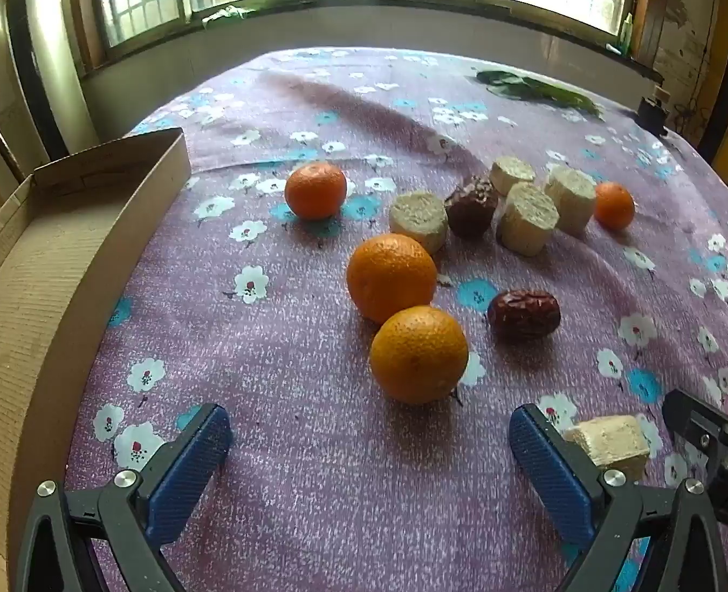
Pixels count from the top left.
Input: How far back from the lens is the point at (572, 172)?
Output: 162 millimeters.
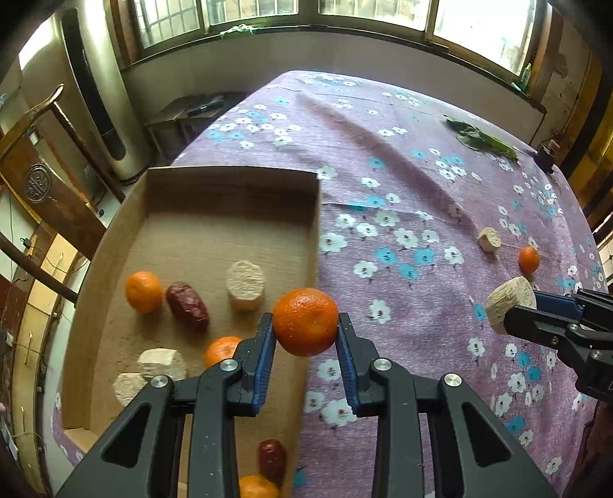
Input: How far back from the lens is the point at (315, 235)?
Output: 197 millimeters.
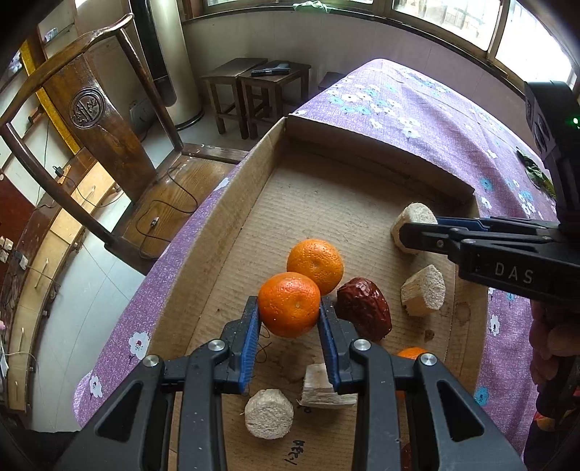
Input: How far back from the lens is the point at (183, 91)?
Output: 1220 millimeters.
